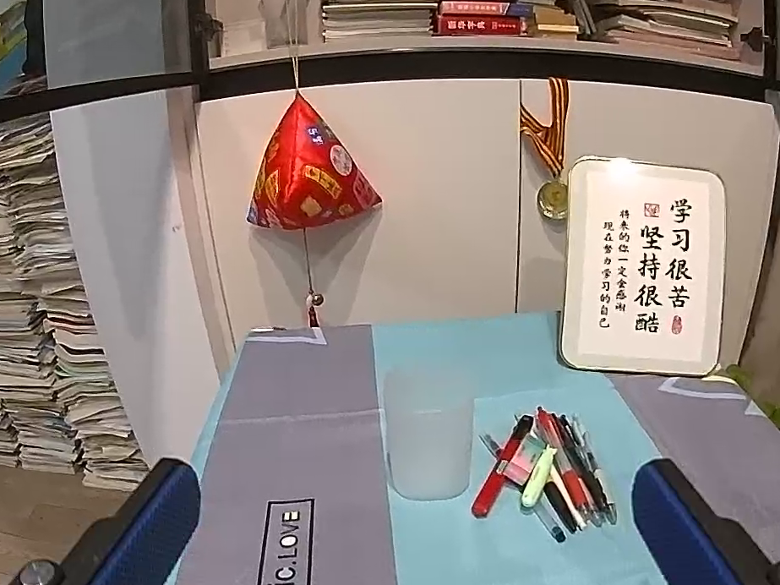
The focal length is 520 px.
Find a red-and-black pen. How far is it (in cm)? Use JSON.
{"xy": [493, 486], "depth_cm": 40.8}
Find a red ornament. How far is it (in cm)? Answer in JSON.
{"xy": [309, 181], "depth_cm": 66.7}
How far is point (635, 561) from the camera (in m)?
0.336
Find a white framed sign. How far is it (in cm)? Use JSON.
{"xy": [642, 226], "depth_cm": 55.3}
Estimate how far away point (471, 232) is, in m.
0.864
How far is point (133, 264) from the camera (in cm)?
77.9
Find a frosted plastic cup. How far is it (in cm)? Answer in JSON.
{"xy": [436, 451], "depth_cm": 38.7}
